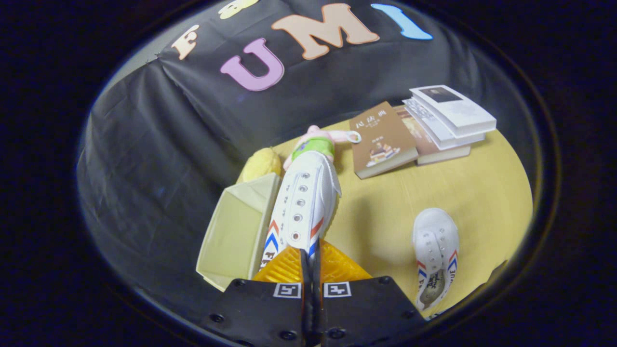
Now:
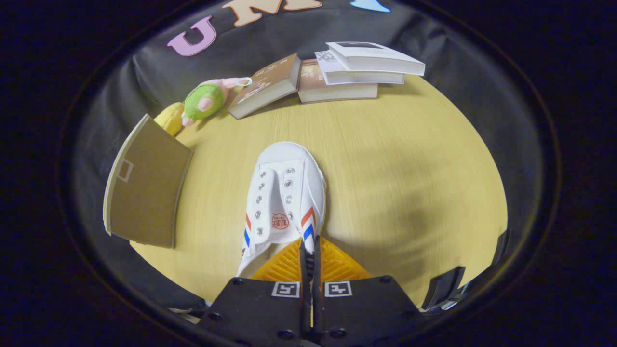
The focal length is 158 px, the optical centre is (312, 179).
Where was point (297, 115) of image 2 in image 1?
[420, 178]
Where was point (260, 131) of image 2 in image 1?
[393, 193]
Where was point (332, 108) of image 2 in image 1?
[444, 170]
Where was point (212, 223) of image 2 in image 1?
hidden
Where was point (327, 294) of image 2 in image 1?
on the gripper
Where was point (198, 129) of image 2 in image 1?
hidden
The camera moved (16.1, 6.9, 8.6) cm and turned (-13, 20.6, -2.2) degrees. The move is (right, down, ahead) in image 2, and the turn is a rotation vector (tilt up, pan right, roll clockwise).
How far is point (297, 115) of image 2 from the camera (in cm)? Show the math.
In image 1: (420, 178)
Lens distortion: too large to triangulate
Estimated depth ≈ 28.4 cm
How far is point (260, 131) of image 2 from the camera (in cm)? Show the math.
In image 1: (393, 193)
Lens distortion: too large to triangulate
Estimated depth ≈ 28.7 cm
